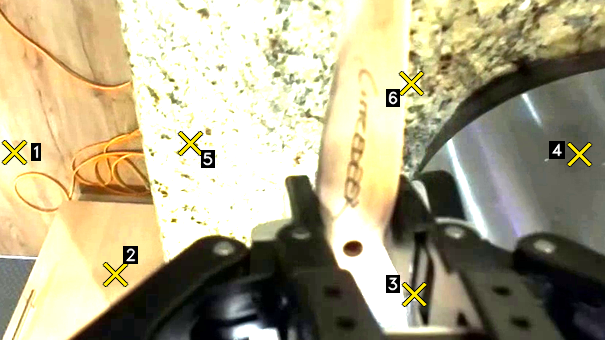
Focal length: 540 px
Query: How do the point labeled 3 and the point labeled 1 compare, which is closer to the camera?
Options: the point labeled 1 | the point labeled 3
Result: the point labeled 3
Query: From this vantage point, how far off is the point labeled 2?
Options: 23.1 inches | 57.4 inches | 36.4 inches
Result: 57.4 inches
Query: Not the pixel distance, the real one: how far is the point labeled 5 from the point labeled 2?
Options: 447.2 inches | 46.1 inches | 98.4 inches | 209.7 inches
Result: 46.1 inches
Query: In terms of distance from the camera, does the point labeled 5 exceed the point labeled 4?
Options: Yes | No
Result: Yes
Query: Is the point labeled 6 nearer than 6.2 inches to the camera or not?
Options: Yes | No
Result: No
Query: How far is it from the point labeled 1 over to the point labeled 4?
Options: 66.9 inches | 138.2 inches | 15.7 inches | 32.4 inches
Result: 66.9 inches
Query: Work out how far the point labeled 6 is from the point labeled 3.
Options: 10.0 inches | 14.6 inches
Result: 10.0 inches
